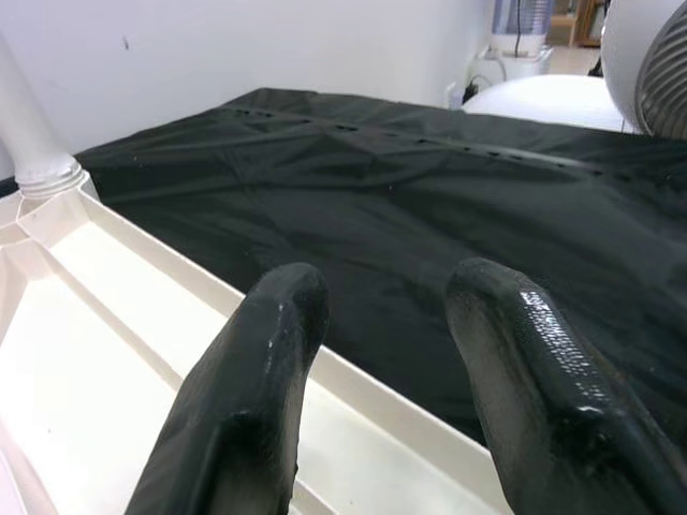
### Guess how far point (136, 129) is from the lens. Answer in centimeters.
about 52.1cm

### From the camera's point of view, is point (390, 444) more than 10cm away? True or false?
true

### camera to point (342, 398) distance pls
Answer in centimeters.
about 20.0cm

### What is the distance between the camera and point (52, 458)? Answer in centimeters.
about 20.0cm

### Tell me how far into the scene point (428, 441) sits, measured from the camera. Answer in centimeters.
about 17.2cm

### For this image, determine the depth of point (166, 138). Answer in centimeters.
about 52.5cm

